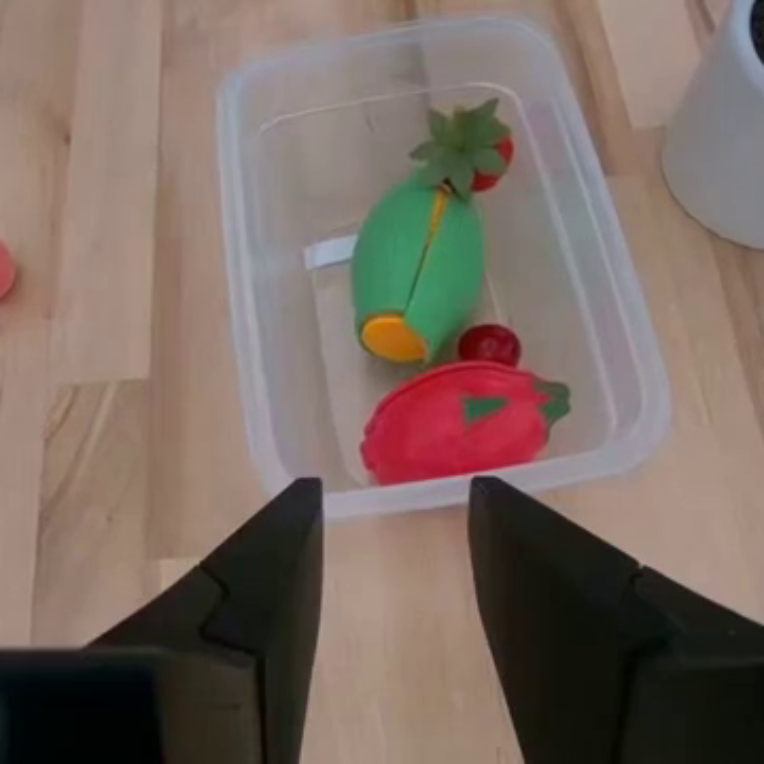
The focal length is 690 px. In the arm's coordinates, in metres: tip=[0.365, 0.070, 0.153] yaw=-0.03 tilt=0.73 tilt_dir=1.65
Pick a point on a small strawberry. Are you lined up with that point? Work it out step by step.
Small strawberry: at (465, 151)
Spot straight below the gripper: (410, 592)
Error right in the picture ≈ 0.025 m
Error up in the picture ≈ 0.158 m
Picture right, in the arm's axes = (cos(yaw), sin(yaw)) = (cos(-0.03), sin(-0.03)) = (1.000, -0.030)
Picture up, in the arm's axes = (-sin(yaw), cos(yaw)) = (0.030, 1.000)
Move = error right × picture right + error up × picture up = 0.025 × (1.000, -0.030) + 0.158 × (0.030, 1.000) = (0.030, 0.157) m
New position = tip + move = (0.365, 0.070) + (0.030, 0.157) = (0.395, 0.227) m
Distance to move = √(0.030² + 0.157²) = 0.160 m
Lined up (within 0.02 m)? 0.160 ≥ 0.02, so no
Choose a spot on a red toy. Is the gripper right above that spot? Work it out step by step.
Red toy: at (461, 423)
Spot straight below the gripper: (410, 592)
Error right in the picture ≈ 0.018 m
Error up in the picture ≈ 0.051 m
Picture right, in the arm's axes = (cos(yaw), sin(yaw)) = (cos(-0.03), sin(-0.03)) = (1.000, -0.030)
Picture up, in the arm's axes = (-sin(yaw), cos(yaw)) = (0.030, 1.000)
Move = error right × picture right + error up × picture up = 0.018 × (1.000, -0.030) + 0.051 × (0.030, 1.000) = (0.020, 0.050) m
New position = tip + move = (0.365, 0.070) + (0.020, 0.050) = (0.385, 0.120) m
Distance to move = √(0.020² + 0.050²) = 0.054 m
Lined up (within 0.02 m)? 0.054 ≥ 0.02, so no
